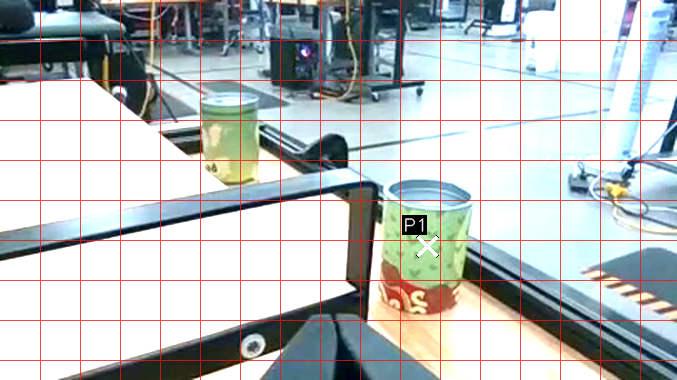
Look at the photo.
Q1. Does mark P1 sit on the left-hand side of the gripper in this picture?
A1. no

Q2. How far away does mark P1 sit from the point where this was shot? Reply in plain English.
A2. Mark P1 sits about 0.382 m away.

